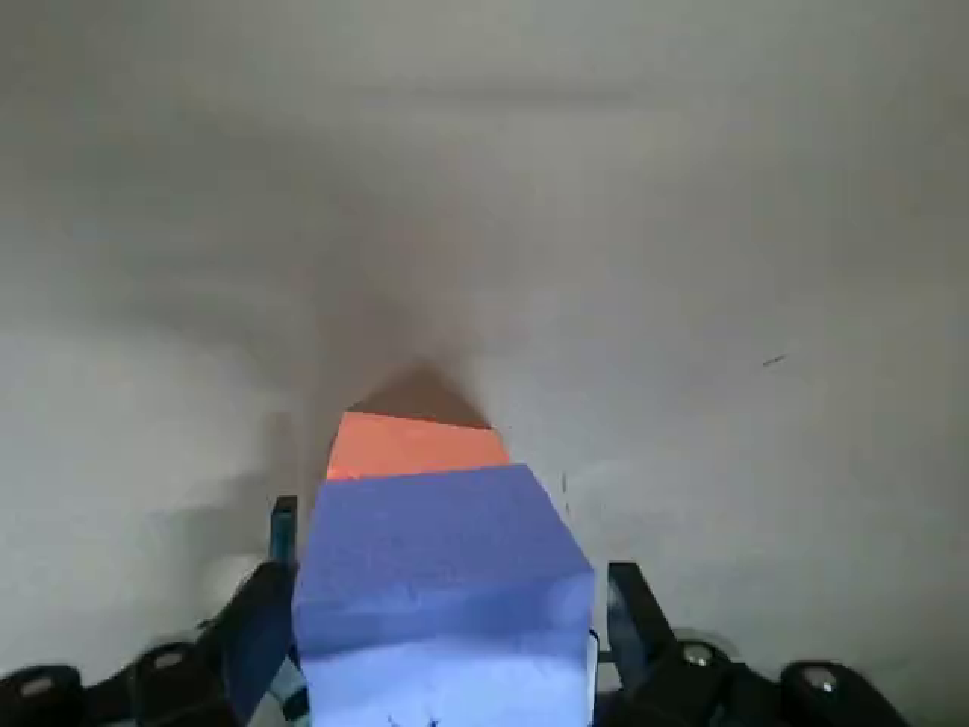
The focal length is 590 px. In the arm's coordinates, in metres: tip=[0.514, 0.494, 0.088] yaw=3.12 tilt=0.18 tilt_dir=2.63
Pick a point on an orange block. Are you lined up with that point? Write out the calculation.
Orange block: at (414, 446)
Going straight down, the gripper lands at: (454, 571)
Offset right in the image ≈ -0.007 m
Offset up in the image ≈ 0.018 m
Image right, in the arm's axes = (cos(yaw), sin(yaw)) = (cos(3.12), sin(3.12)) = (-1.000, 0.022)
Image up, in the arm's axes = (-sin(yaw), cos(yaw)) = (-0.022, -1.000)
Move = offset right × image right + offset up × image up = -0.007 × (-1.000, 0.022) + 0.018 × (-0.022, -1.000) = (0.007, -0.018) m
New position = tip + move = (0.514, 0.494) + (0.007, -0.018) = (0.521, 0.476) m
Distance to move = √(0.007² + (-0.018)²) = 0.019 m
Lined up (within 0.02 m)? 0.019 < 0.02, so yes
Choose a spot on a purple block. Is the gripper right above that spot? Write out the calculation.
Purple block: at (438, 568)
Going straight down, the gripper lands at: (454, 571)
Offset right in the image ≈ -0.005 m
Offset up in the image ≈ 0.021 m
Image right, in the arm's axes = (cos(yaw), sin(yaw)) = (cos(3.12), sin(3.12)) = (-1.000, 0.022)
Image up, in the arm's axes = (-sin(yaw), cos(yaw)) = (-0.022, -1.000)
Move = offset right × image right + offset up × image up = -0.005 × (-1.000, 0.022) + 0.021 × (-0.022, -1.000) = (0.005, -0.021) m
New position = tip + move = (0.514, 0.494) + (0.005, -0.021) = (0.519, 0.473) m
Distance to move = √(0.005² + (-0.021)²) = 0.022 m
Lined up (within 0.02 m)? 0.022 ≥ 0.02, so no
